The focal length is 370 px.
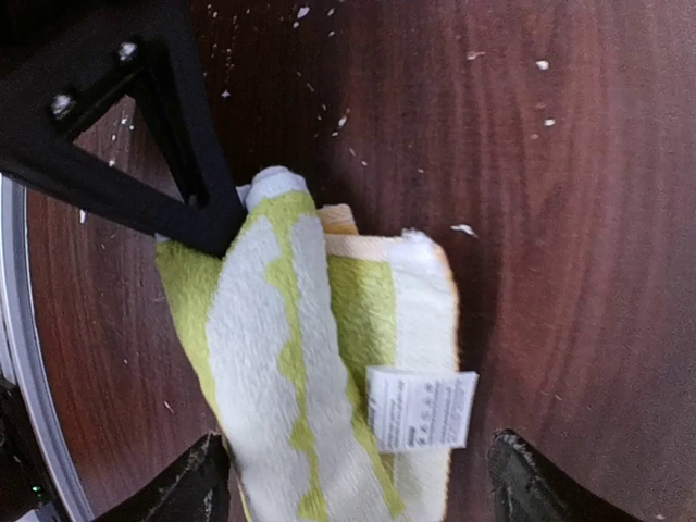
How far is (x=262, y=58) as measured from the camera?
4.90 inches

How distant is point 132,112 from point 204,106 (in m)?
0.08

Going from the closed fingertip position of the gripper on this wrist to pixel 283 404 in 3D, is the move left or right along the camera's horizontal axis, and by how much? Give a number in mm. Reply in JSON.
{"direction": "left", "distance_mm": 19}

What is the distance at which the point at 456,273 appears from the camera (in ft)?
0.40

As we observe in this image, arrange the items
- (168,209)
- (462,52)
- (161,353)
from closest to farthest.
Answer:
(168,209)
(462,52)
(161,353)

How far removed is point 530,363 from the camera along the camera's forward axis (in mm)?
120

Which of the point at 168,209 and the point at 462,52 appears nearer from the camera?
the point at 168,209

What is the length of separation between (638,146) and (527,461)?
11.1 centimetres

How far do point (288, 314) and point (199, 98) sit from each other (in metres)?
0.06

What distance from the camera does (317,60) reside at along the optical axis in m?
0.12

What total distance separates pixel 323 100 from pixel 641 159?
0.386 feet

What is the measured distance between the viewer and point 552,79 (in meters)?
0.10

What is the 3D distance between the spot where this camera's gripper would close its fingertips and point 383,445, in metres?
0.02

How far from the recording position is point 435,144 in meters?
0.12

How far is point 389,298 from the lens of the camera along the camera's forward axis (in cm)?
10.6

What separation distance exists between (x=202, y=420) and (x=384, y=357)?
0.10m

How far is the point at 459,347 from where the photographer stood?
125 millimetres

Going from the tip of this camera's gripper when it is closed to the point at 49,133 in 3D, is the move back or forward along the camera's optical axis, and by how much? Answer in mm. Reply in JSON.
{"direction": "back", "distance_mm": 34}

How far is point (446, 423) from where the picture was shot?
0.11 m

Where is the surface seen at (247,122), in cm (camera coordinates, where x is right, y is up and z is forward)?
(-4.0, 5.1, 12.9)

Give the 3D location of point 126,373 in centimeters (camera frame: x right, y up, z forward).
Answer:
(-11.9, -6.0, 16.2)

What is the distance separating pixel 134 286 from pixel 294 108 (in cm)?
10.9

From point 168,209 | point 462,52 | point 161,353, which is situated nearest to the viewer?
point 168,209

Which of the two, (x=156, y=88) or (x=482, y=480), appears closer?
(x=156, y=88)

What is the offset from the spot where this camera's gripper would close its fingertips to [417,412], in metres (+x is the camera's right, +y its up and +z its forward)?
(0.018, 0.007, 0.015)

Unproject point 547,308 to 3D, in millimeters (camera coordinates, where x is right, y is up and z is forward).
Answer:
(68, -17, 116)

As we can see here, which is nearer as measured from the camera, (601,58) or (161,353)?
(601,58)
